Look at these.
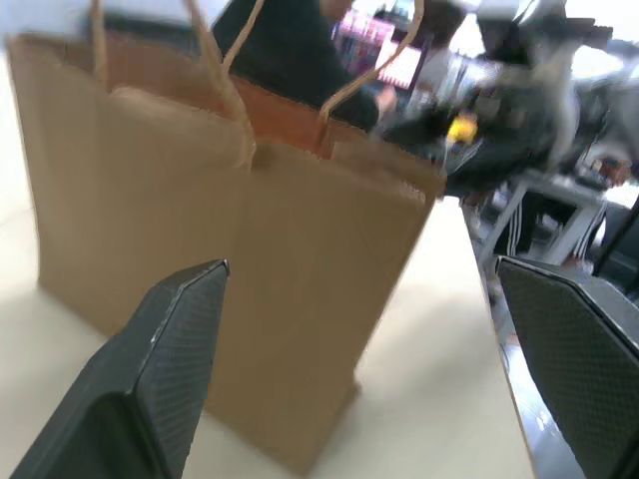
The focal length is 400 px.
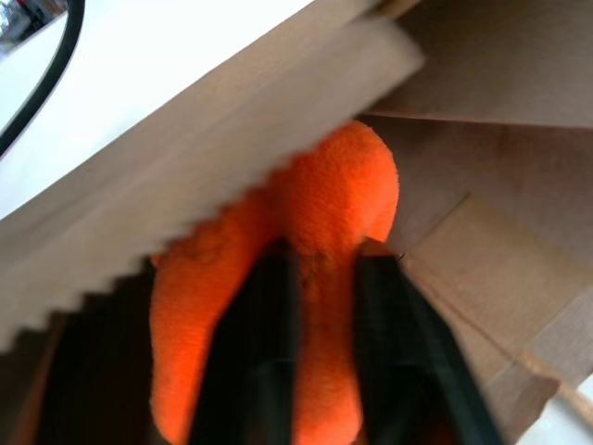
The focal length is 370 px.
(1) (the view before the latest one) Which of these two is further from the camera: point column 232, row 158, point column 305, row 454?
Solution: point column 305, row 454
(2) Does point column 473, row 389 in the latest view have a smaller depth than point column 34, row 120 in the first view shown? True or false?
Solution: true
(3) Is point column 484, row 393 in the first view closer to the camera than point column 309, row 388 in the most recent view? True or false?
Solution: false
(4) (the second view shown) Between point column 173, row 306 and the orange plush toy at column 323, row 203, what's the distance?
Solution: 4.3 cm
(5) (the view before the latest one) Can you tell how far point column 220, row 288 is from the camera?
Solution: 9.6 cm
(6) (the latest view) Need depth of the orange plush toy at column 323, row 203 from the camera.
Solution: 8.2 cm
